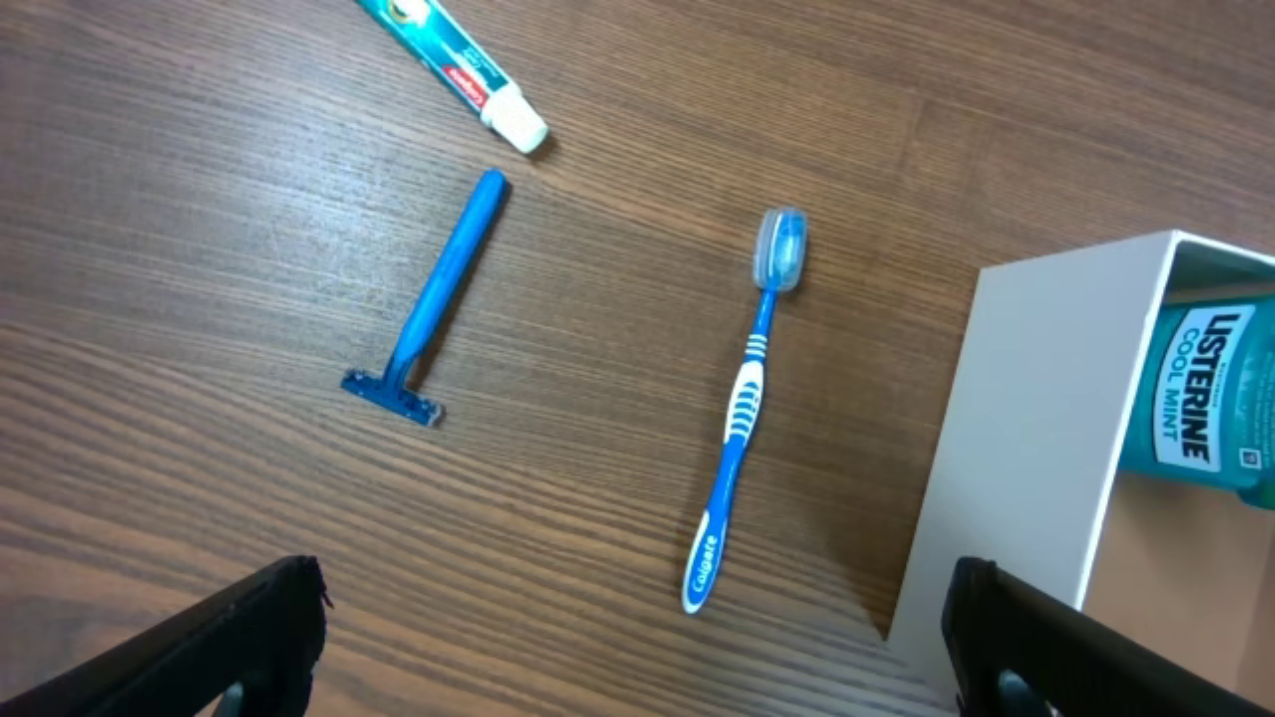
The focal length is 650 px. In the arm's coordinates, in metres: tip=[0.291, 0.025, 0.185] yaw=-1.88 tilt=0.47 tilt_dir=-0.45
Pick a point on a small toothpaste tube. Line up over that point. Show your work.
Small toothpaste tube: at (463, 72)
Spot straight below the gripper: (604, 440)
Offset right in the image ≈ -0.061 m
Offset up in the image ≈ 0.155 m
Image right, in the arm's axes = (cos(yaw), sin(yaw)) = (cos(-1.88), sin(-1.88)) = (-0.304, -0.953)
Image up, in the arm's axes = (-sin(yaw), cos(yaw)) = (0.953, -0.304)
Move = offset right * image right + offset up * image up = -0.061 * (-0.304, -0.953) + 0.155 * (0.953, -0.304) = (0.166, 0.011) m
Goal = tip + move = (0.291, 0.025) + (0.166, 0.011) = (0.457, 0.036) m
Length of the move = sqrt(0.166^2 + 0.011^2) = 0.166 m
Lined up before moving (within 0.02 m)? 0.166 >= 0.02, so no
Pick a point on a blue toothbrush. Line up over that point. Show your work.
Blue toothbrush: at (781, 238)
Spot straight below the gripper: (604, 440)
Offset right in the image ≈ 0.074 m
Offset up in the image ≈ 0.089 m
Image right, in the arm's axes = (cos(yaw), sin(yaw)) = (cos(-1.88), sin(-1.88)) = (-0.304, -0.953)
Image up, in the arm's axes = (-sin(yaw), cos(yaw)) = (0.953, -0.304)
Move = offset right * image right + offset up * image up = 0.074 * (-0.304, -0.953) + 0.089 * (0.953, -0.304) = (0.062, -0.098) m
Goal = tip + move = (0.291, 0.025) + (0.062, -0.098) = (0.353, -0.073) m
Length of the move = sqrt(0.062^2 + (-0.098)^2) = 0.116 m
Lined up before moving (within 0.02 m)? 0.116 >= 0.02, so no
